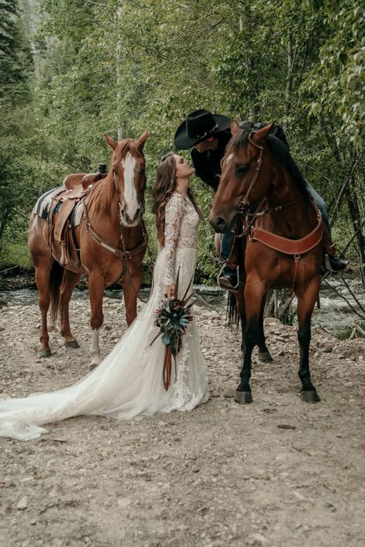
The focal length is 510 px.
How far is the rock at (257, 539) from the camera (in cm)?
273.2
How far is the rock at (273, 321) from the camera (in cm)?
975.0
